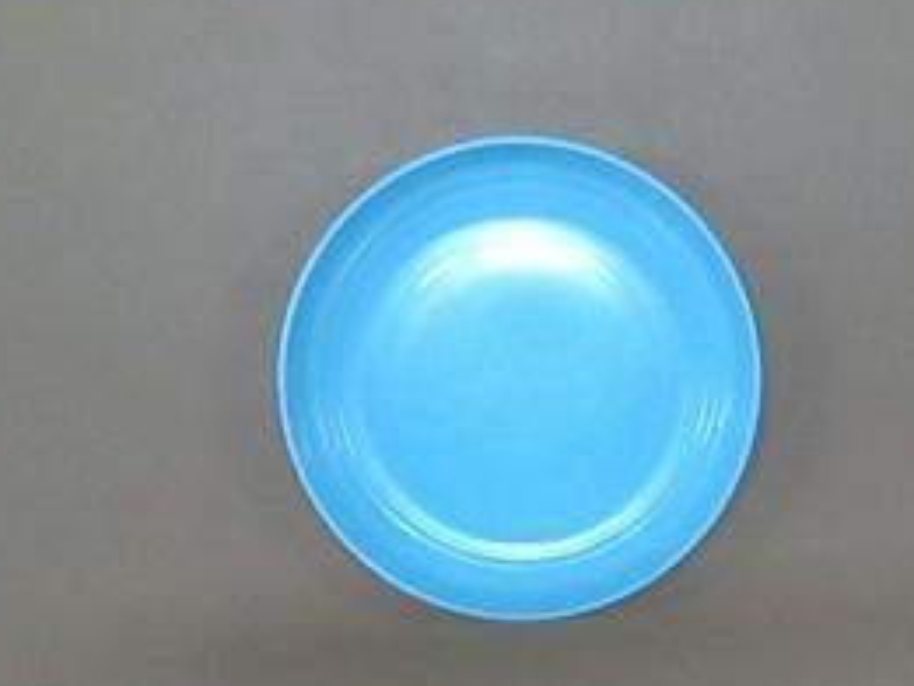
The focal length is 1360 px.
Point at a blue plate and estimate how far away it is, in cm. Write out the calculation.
Location: (523, 344)
Endpoints: (281, 378), (761, 378)
Size in pixels = 761 - 281 = 480 px
Real size ≈ 19.6 cm
Depth = focal length × real size / size in pixels = 1360 × 19.6 / 480 = 55.5 cm
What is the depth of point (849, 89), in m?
0.557
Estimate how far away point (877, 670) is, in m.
0.596
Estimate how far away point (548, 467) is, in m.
0.575
